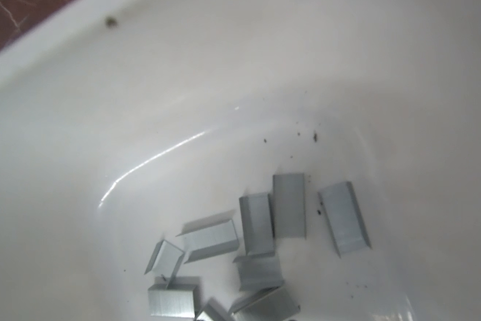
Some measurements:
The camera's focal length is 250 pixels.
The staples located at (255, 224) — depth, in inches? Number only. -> 4.2
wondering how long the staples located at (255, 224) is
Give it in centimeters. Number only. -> 2.6
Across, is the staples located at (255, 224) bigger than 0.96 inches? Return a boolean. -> False
